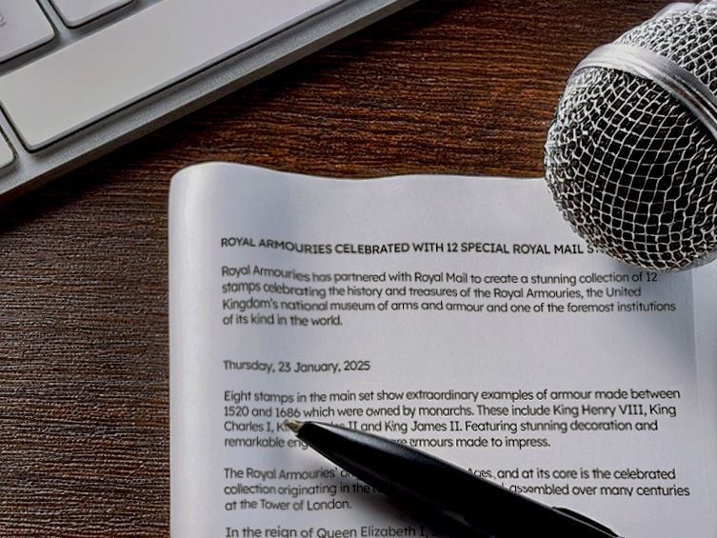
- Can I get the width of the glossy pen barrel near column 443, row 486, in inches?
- 0.5 inches
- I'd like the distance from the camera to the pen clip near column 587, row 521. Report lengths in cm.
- 37.2 centimetres
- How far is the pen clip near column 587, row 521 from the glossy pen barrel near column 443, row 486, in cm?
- 3.5 centimetres
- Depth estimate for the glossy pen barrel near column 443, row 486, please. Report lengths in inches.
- 14.6 inches
